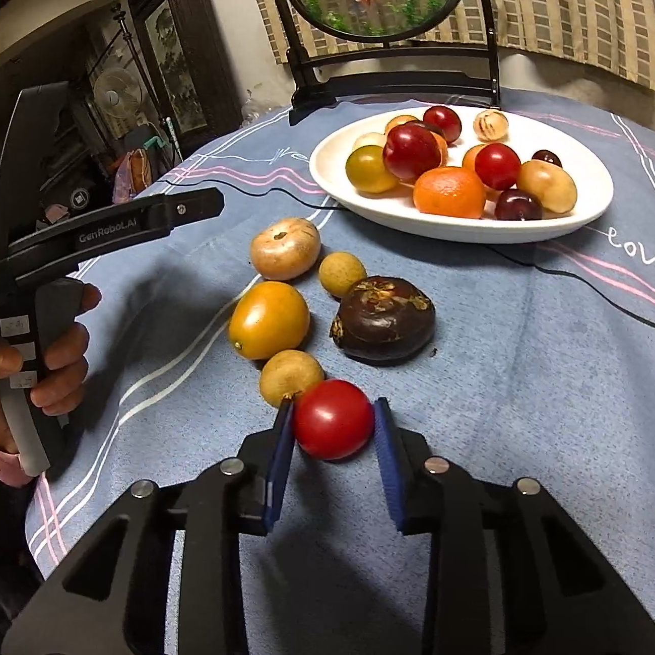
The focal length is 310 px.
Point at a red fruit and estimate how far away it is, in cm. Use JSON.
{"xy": [410, 153], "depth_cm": 16.7}
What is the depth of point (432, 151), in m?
0.17
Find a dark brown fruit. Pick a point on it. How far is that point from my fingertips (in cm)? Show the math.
Where the fingertips would meet: at (338, 414), depth: about 12.9 cm
Dark brown fruit: at (383, 321), depth: about 12.9 cm
Ahead = object depth - fingertip depth = 12.9 - 12.9 = 0.0 cm
Right of the fingertips: about 1.9 cm
Down from the fingertips: about -4.0 cm
Distance = sqrt(ahead^2 + right^2 + down^2) = sqrt(0.0^2 + 1.9^2 + (-4.0)^2) = 4.4 cm
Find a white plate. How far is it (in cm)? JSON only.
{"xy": [394, 210], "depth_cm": 15.5}
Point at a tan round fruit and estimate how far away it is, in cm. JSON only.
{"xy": [290, 374], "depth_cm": 12.7}
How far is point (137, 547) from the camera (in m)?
0.04
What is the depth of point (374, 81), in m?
0.40
